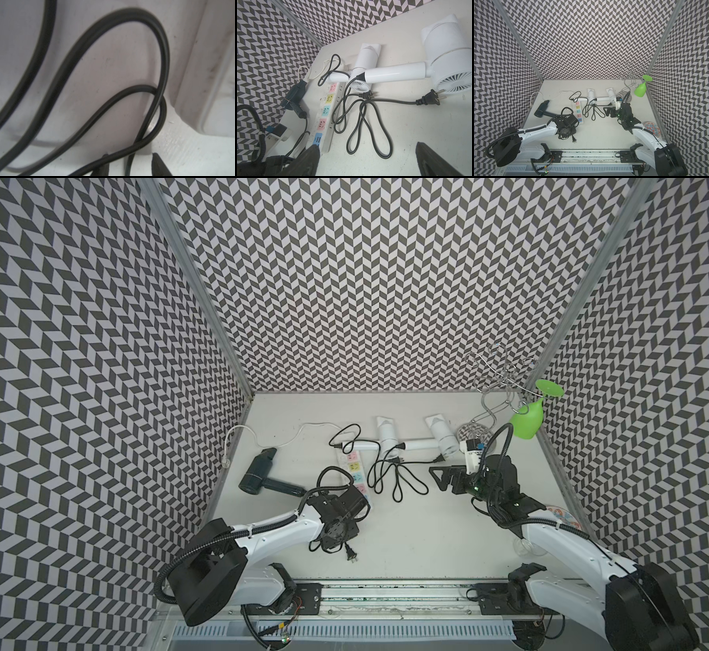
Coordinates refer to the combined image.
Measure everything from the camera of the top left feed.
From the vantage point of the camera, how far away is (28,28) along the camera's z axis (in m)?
0.070

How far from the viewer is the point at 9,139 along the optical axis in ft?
0.282

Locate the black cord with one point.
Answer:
[163, 63]

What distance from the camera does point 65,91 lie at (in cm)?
8.0

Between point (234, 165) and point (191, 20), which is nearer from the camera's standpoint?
point (191, 20)

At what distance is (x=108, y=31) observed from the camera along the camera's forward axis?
0.233 ft

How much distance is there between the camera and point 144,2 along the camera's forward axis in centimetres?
6.8

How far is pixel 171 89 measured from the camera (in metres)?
0.081

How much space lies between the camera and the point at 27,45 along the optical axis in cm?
7.2

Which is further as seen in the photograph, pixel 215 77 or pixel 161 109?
pixel 161 109

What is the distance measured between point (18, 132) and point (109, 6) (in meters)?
0.108

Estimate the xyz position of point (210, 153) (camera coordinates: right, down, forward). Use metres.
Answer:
(0.094, 0.062, 0.096)

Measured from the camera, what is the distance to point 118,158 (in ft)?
0.276

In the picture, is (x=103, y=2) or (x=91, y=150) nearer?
(x=103, y=2)

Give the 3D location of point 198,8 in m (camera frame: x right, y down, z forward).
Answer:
(0.051, -0.047, 0.068)

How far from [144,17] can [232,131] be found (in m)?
0.086

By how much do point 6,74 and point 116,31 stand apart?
0.252 ft
